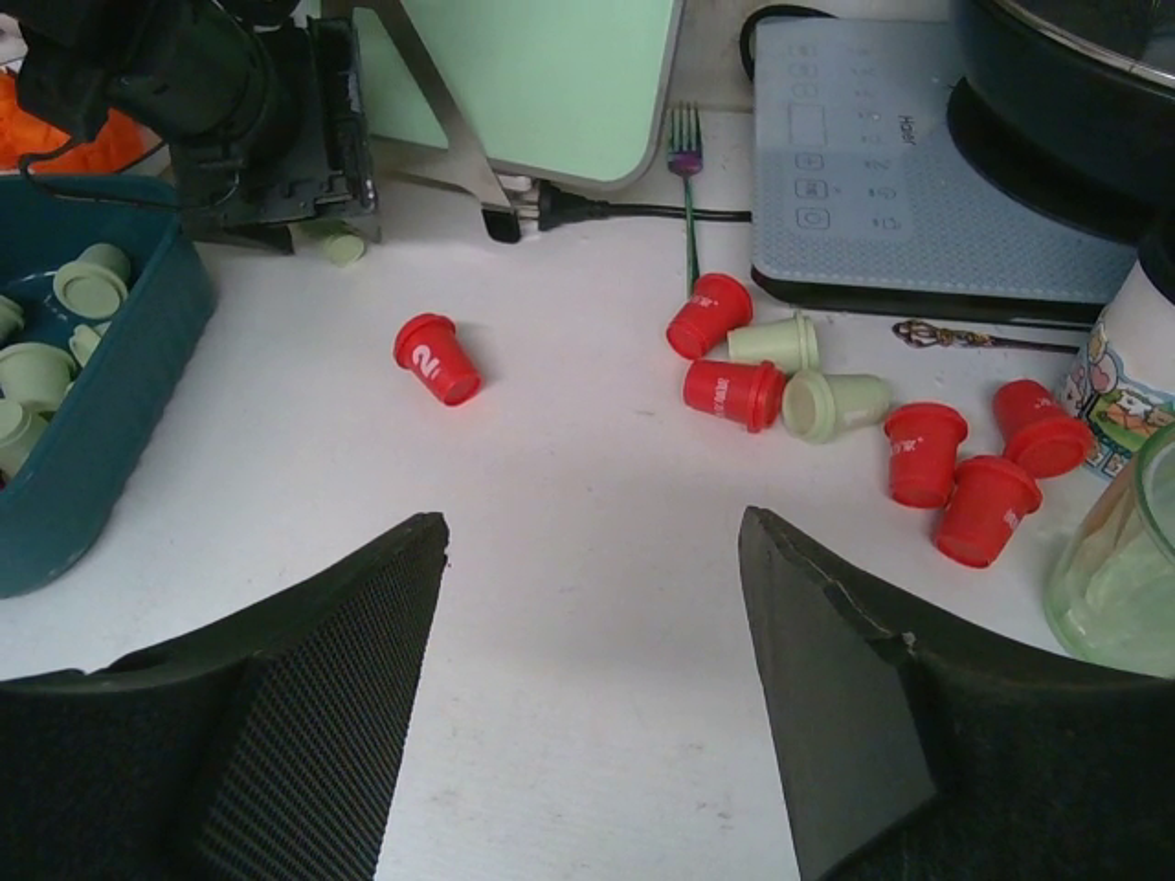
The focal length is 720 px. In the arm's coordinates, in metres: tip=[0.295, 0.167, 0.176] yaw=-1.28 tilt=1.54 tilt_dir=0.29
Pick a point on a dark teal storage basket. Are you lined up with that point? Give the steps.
Dark teal storage basket: at (55, 509)
Going straight down, the gripper lands at: (608, 752)
Gap right in the image ~ -0.234 m
Gap up in the image ~ 0.090 m
Image right, in the arm's axes = (cos(yaw), sin(yaw)) = (cos(-1.28), sin(-1.28)) = (0.287, -0.958)
Image up, in the arm's axes = (-sin(yaw), cos(yaw)) = (0.958, 0.287)
Move = gap right * image right + gap up * image up = -0.234 * (0.287, -0.958) + 0.090 * (0.958, 0.287) = (0.019, 0.250) m
Target = tip + move = (0.295, 0.167) + (0.019, 0.250) = (0.314, 0.417) m
Distance to move = sqrt(0.019**2 + 0.250**2) = 0.251 m
Lined up (within 0.02 m)? 0.251 >= 0.02, so no
